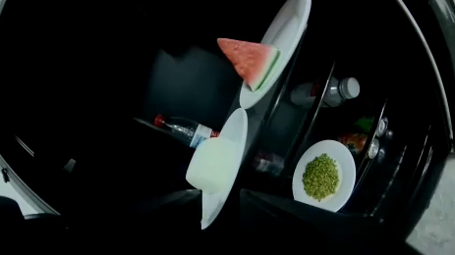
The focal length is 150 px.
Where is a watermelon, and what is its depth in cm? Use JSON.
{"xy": [250, 61], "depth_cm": 15.7}
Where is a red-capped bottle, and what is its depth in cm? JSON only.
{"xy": [182, 127], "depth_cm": 35.3}
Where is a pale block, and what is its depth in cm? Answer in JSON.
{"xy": [215, 164], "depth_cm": 15.5}
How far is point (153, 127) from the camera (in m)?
0.38
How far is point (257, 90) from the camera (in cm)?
16.1
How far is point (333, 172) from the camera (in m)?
0.22
